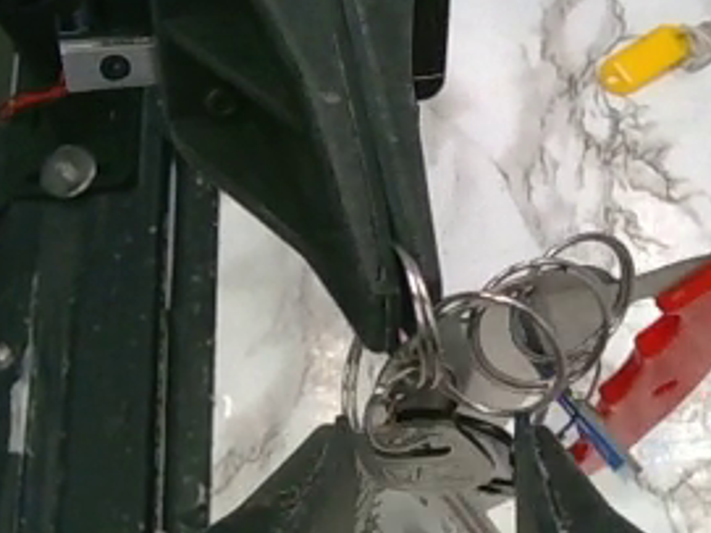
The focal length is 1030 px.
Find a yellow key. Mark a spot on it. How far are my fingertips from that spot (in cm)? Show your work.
Where the fingertips would meet: pixel (434, 449), depth ≈ 14.9 cm
Yellow key: pixel (659, 51), depth ≈ 51.1 cm
Forward = object depth - fingertip depth = 51.1 - 14.9 = 36.2 cm
Right of the fingertips ≈ 9.7 cm
Down from the fingertips ≈ -14.9 cm
Total distance = √(forward² + right² + down²) = √(36.2² + 9.7² + (-14.9)²) = 40.3 cm
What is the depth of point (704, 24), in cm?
51.6
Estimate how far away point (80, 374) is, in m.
0.49
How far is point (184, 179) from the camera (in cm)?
53.0
